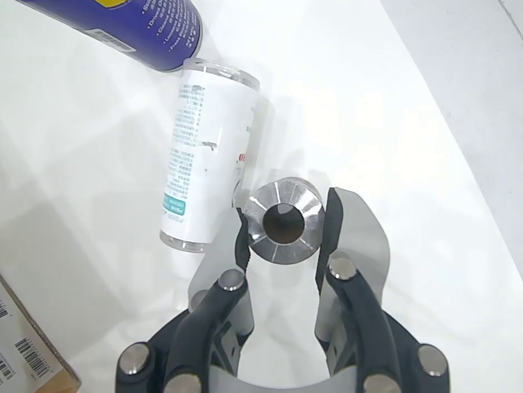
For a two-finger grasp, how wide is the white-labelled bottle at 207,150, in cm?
3.6 cm
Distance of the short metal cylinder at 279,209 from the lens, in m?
0.115 m
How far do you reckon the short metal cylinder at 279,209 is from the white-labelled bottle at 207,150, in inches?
1.7 in
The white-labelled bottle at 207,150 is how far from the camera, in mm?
124 mm
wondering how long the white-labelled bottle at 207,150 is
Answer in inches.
3.6 in
